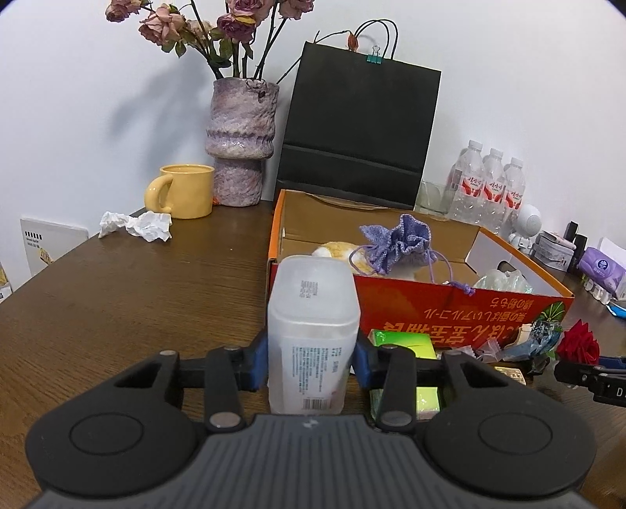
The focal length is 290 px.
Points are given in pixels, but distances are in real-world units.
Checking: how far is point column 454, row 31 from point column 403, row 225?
about 582 millimetres
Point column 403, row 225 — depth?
about 234 millimetres
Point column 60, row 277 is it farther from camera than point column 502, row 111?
no
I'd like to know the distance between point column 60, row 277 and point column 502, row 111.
about 858 millimetres
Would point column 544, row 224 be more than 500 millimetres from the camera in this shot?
yes
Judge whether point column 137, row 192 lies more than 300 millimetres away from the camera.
yes
